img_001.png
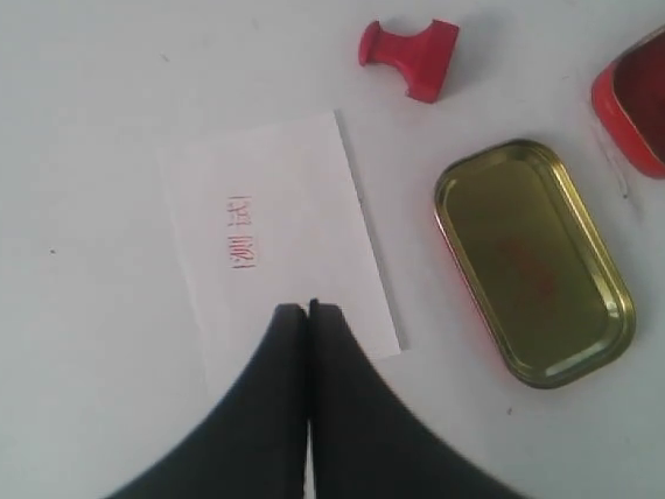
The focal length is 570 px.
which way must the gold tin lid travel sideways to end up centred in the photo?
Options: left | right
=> left
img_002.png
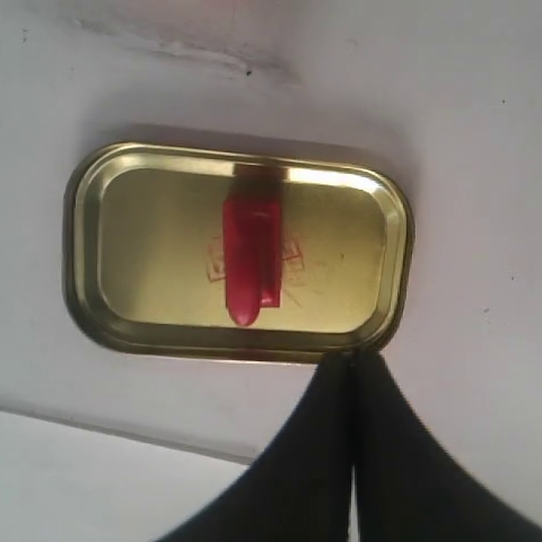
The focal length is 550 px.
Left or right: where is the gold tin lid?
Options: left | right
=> left
